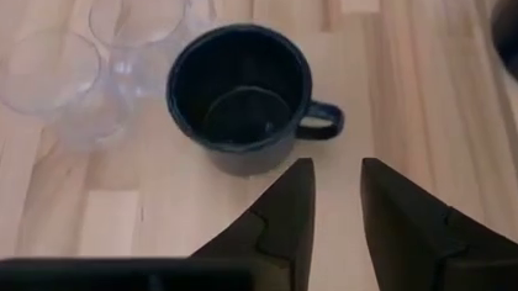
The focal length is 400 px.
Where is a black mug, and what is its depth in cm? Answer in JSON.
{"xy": [238, 88], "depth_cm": 37.6}
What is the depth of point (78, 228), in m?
0.318
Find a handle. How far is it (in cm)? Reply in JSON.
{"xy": [326, 112], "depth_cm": 30.5}
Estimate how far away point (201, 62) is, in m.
0.311
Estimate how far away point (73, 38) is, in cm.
39.1
